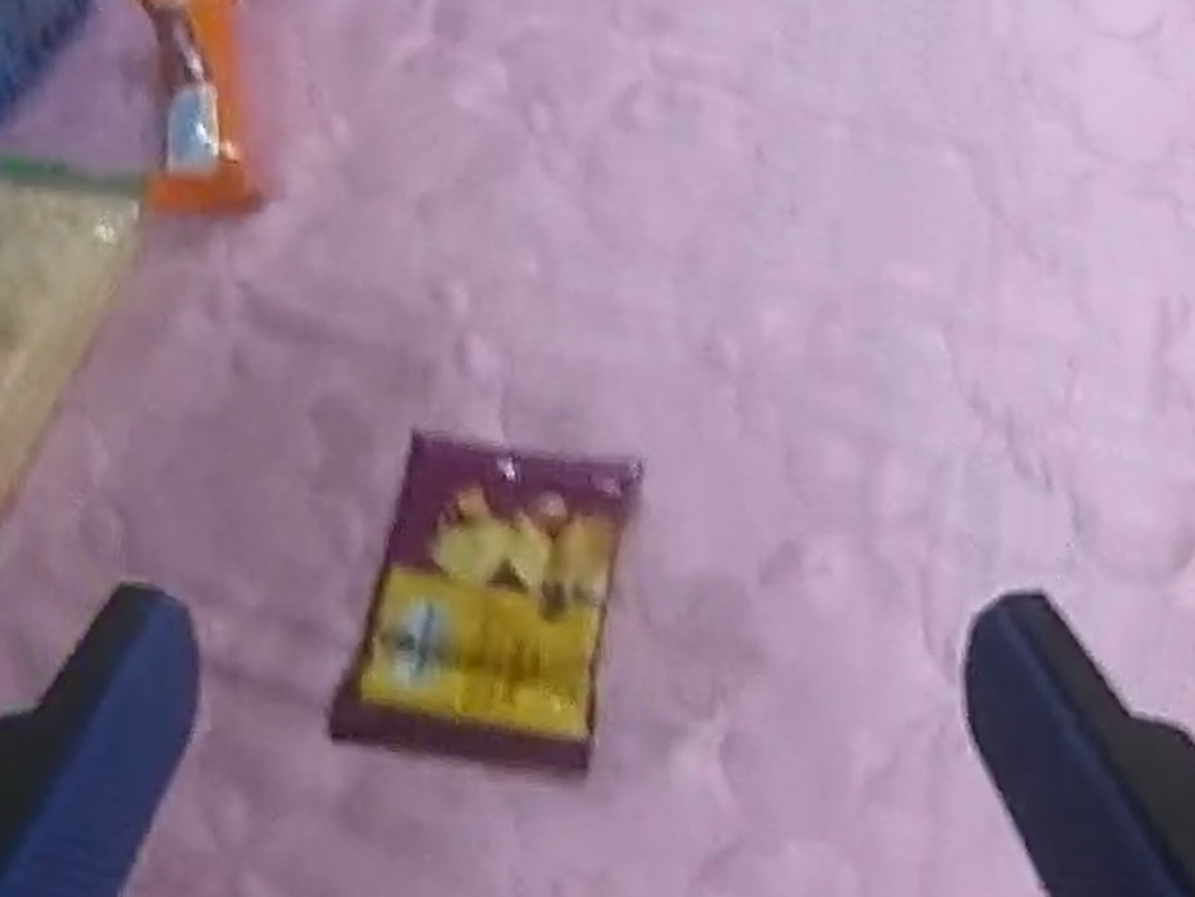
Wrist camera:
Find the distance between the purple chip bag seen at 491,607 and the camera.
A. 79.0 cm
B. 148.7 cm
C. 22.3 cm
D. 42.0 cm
C
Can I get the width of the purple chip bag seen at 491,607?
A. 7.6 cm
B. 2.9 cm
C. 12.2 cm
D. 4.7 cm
D
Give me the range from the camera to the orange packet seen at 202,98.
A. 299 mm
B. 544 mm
A
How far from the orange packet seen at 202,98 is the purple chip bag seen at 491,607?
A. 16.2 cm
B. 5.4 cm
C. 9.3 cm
A
